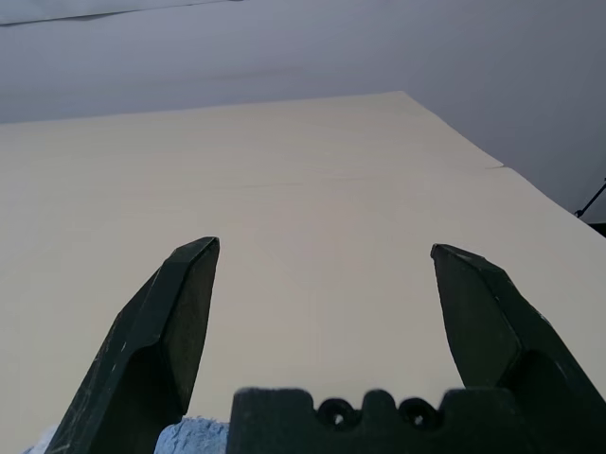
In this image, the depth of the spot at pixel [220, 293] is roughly 29.2 cm.
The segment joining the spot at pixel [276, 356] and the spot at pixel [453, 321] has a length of 14.9 cm.
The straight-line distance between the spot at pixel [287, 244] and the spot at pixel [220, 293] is 8.0 cm.
